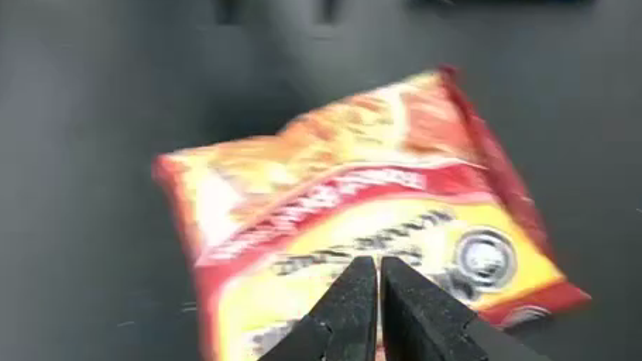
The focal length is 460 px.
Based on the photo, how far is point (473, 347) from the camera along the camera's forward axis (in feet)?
0.20

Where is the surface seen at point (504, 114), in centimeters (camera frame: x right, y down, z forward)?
(8.9, -3.2, 22.0)

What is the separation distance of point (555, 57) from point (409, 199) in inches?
5.09

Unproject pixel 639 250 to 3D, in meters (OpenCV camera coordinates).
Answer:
(0.134, 0.029, 0.185)

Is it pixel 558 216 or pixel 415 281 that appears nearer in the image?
pixel 415 281

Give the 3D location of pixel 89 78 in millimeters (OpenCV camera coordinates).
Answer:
(-127, -56, 256)

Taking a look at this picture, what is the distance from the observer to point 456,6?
255mm

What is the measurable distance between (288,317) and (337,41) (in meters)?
0.16

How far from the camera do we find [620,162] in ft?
0.67

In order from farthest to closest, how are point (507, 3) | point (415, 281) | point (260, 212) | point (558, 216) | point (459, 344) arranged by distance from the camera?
1. point (507, 3)
2. point (558, 216)
3. point (260, 212)
4. point (415, 281)
5. point (459, 344)

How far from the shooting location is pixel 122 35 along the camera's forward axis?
0.27m

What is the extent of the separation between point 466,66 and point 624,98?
7.7 cm

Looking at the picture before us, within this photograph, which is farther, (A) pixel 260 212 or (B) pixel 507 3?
(B) pixel 507 3

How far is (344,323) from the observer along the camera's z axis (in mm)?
70

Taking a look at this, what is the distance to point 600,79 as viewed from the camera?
0.22 m

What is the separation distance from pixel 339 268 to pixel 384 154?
0.05 metres

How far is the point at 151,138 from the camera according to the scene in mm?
233

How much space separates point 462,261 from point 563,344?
60 millimetres

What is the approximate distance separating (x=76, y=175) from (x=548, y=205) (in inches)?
8.77

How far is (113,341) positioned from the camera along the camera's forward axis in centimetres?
19.0

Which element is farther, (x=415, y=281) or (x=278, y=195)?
(x=278, y=195)

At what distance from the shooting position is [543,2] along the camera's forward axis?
250 mm

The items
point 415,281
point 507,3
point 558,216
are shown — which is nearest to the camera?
point 415,281
